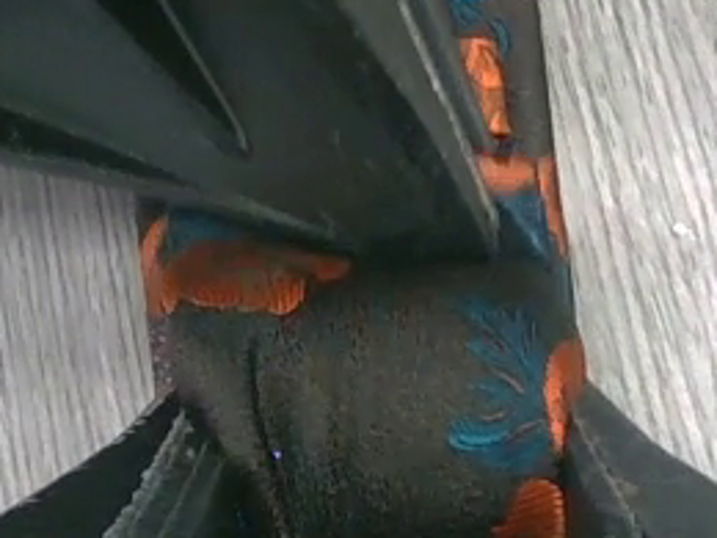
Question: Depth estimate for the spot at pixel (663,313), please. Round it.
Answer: Its depth is about 6 inches.

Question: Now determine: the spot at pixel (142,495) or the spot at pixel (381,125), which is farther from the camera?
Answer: The spot at pixel (381,125) is farther.

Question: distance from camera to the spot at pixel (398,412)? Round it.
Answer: I'd say 5 inches.

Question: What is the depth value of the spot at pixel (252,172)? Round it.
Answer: About 5 inches.

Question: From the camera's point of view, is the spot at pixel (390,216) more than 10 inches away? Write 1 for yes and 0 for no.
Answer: 0

